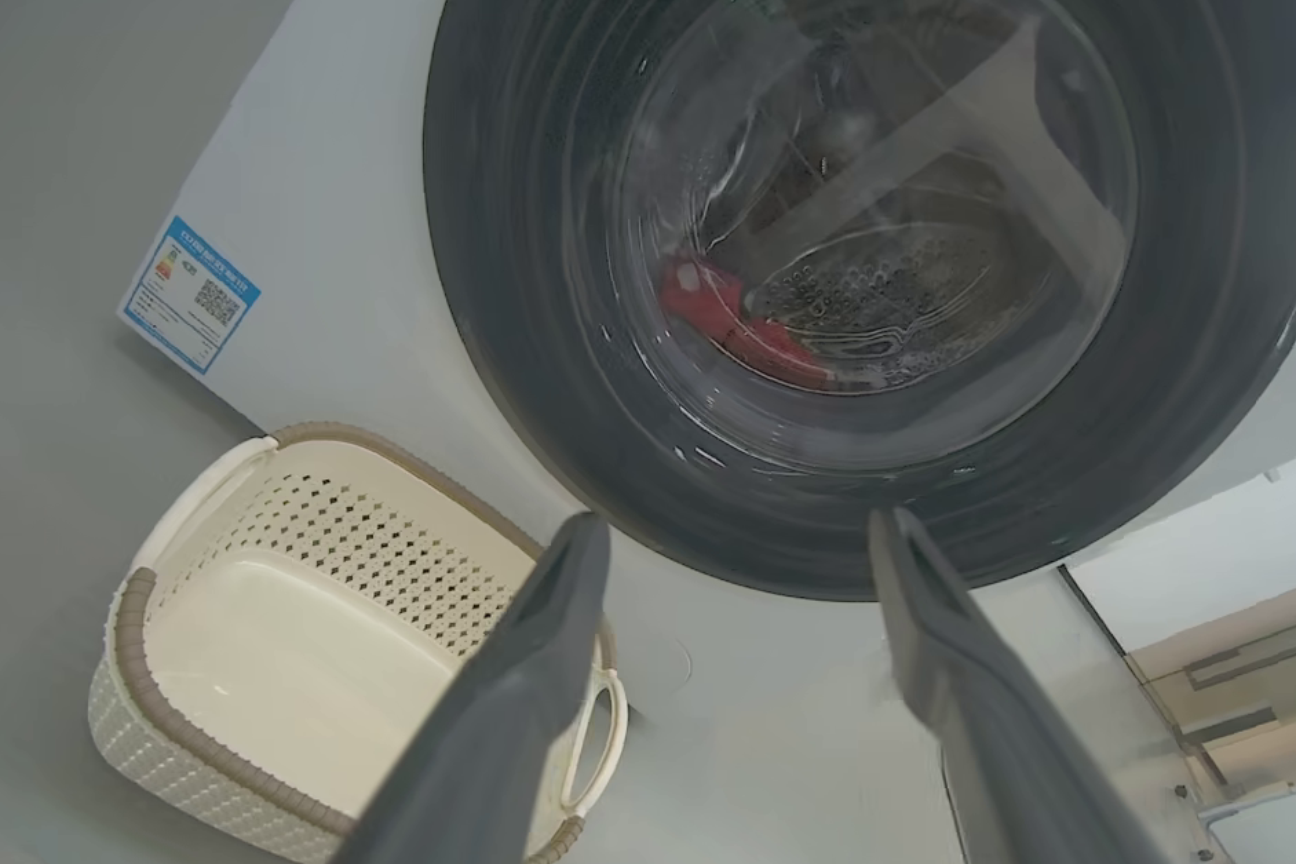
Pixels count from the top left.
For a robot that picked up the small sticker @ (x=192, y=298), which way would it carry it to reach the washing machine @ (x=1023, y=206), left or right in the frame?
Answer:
right
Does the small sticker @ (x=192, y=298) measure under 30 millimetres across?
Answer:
nope
